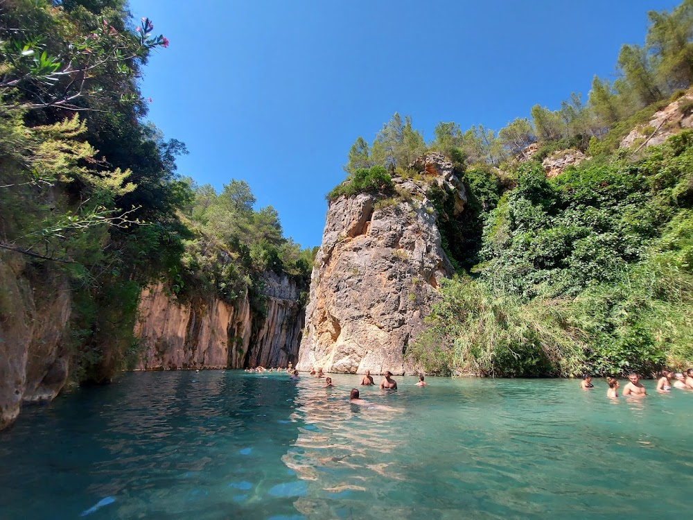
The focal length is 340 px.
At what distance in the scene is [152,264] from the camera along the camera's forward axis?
15.8 m

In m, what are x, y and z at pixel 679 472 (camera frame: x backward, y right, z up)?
(-3.68, 3.59, -2.29)

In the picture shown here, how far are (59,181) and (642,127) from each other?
34.4 meters

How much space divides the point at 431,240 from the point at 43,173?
2029 centimetres

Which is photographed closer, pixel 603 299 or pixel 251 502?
pixel 251 502

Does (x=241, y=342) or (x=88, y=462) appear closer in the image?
(x=88, y=462)

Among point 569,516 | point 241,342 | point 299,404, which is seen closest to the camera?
point 569,516

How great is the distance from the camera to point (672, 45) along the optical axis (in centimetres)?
2736

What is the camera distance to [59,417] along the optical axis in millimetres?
6812

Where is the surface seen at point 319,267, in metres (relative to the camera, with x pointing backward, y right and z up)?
(-25.81, -2.02, -0.55)

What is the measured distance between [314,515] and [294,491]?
1.76 feet

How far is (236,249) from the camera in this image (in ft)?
116

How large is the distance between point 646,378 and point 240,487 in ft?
57.1

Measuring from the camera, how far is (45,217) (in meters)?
6.19

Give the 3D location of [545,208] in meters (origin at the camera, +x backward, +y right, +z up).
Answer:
(-20.75, 12.10, 3.14)

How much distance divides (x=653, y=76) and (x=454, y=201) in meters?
20.5

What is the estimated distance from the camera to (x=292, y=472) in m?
3.81

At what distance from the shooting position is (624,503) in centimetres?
297

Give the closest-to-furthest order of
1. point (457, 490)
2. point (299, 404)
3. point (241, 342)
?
1. point (457, 490)
2. point (299, 404)
3. point (241, 342)

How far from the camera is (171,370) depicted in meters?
26.3

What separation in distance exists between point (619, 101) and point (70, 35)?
129ft

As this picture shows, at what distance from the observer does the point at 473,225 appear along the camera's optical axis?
26844 mm

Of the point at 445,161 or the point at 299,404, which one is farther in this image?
the point at 445,161
